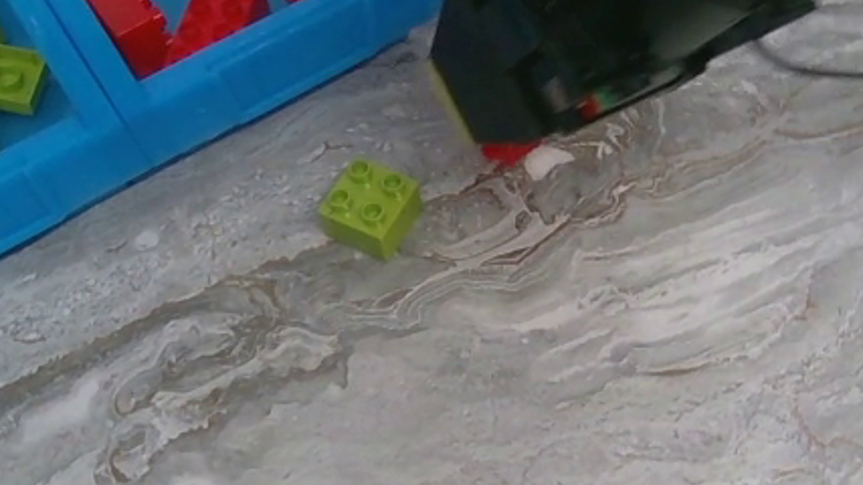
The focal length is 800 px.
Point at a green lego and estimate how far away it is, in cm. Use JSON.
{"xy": [372, 209], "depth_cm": 32.5}
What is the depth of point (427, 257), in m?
0.336
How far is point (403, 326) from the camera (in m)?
0.322
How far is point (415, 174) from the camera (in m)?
0.357
